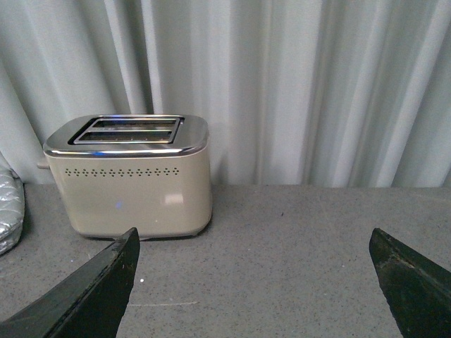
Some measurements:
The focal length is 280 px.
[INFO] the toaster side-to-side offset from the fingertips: left: 144mm
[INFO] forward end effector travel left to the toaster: 281mm
